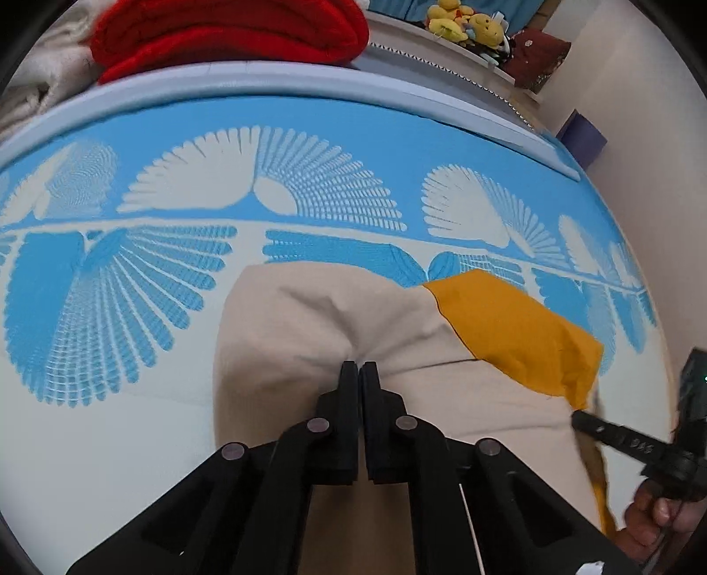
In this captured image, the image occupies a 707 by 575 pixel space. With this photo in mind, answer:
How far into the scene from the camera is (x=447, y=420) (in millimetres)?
151

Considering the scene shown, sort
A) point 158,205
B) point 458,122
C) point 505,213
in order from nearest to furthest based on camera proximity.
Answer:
point 158,205, point 505,213, point 458,122

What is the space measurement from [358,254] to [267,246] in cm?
7.0

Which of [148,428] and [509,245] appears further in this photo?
[509,245]

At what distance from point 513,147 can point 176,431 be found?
2.365 feet

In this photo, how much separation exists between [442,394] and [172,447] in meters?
0.164

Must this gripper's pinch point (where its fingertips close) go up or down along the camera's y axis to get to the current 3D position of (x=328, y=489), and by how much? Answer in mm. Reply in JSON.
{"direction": "down", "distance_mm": 54}

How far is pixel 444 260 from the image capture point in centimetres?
23.5

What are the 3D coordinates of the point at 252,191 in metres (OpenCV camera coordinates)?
(-0.086, -0.093, 0.209)

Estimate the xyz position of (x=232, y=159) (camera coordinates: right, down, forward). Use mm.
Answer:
(-117, -137, 221)

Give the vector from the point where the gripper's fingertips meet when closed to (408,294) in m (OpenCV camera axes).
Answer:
(0.032, -0.037, 0.022)

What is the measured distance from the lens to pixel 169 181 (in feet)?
0.627

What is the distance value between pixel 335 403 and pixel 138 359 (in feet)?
0.442

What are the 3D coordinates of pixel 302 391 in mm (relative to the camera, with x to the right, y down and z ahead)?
(-23, 43, 121)

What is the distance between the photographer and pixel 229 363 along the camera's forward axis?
0.377ft

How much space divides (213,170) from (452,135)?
388 millimetres

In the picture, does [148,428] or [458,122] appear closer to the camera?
[148,428]

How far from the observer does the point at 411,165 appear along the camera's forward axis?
293 millimetres

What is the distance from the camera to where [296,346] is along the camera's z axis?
12.3 centimetres

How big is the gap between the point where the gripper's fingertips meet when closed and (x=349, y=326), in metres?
0.021

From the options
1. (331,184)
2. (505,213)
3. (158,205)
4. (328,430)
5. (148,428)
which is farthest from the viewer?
(505,213)

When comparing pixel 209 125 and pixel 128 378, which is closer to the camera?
pixel 128 378

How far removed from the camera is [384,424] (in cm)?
7.7

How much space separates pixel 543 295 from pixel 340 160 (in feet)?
0.918

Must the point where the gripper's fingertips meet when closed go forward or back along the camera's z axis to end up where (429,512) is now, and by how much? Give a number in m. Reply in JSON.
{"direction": "back", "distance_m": 0.089}

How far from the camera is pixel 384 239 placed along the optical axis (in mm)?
224

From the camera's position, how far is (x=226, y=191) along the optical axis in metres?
0.203
